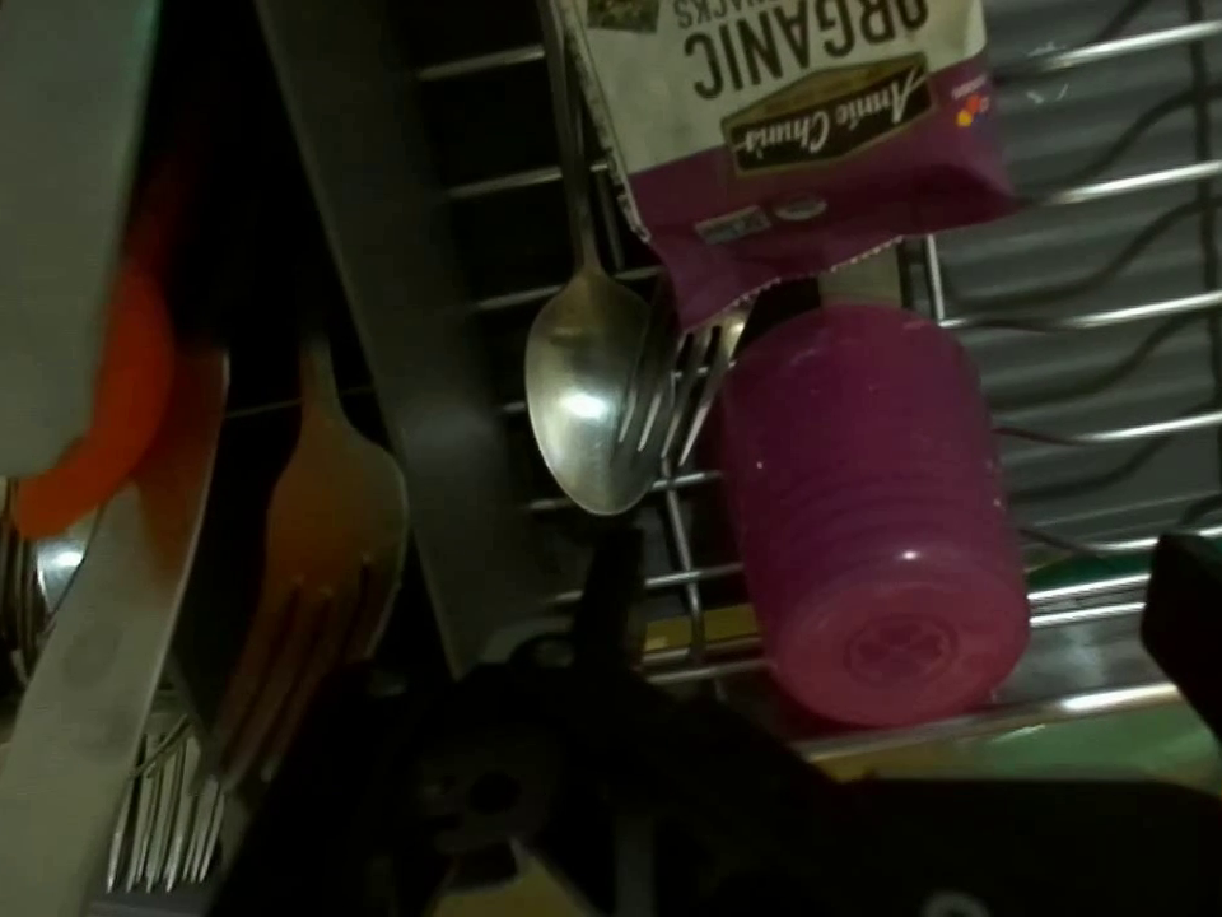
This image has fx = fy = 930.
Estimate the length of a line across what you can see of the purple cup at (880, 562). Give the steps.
Real span ≈ 10.0 cm
Edges: (823, 308), (916, 721)
Span in the image = √((916 − 823)² + (721 − 308)²) = 423 px
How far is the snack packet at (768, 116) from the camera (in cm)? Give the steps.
Real span ≈ 8.2 cm
Edges: (614, 168), (984, 44)
Span in the image = √((984 − 614)² + (168 − 44)²) = 390 px
Distance from the camera = focal length × real span / span in the image = 930 × 8.2 / 390 = 19.6 cm
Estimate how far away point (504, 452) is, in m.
0.266
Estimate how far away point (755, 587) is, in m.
0.213
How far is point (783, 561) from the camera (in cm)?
20.2
